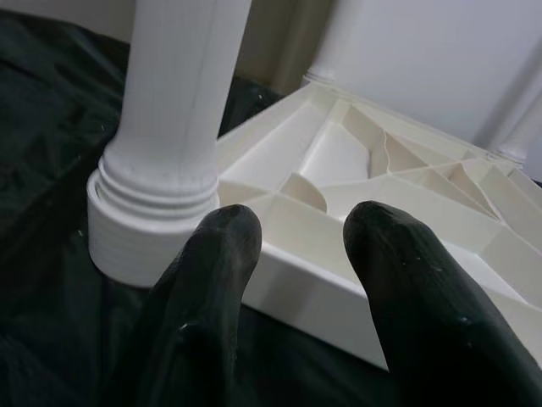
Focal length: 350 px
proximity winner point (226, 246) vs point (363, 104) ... point (226, 246)
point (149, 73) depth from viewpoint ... 11.9 cm
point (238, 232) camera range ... 8.2 cm
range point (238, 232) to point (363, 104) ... 44.1 cm
